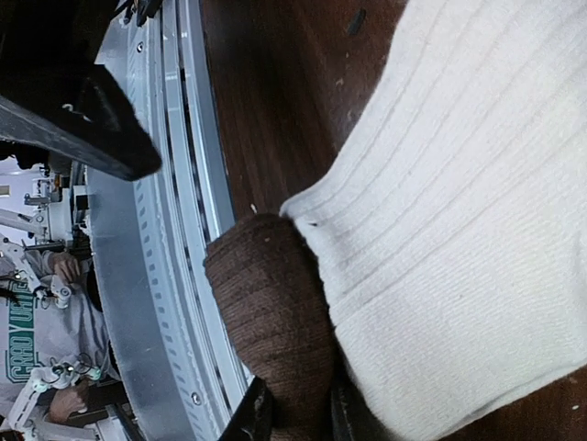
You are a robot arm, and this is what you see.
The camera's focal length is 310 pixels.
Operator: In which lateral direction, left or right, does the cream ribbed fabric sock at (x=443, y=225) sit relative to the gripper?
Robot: Right.
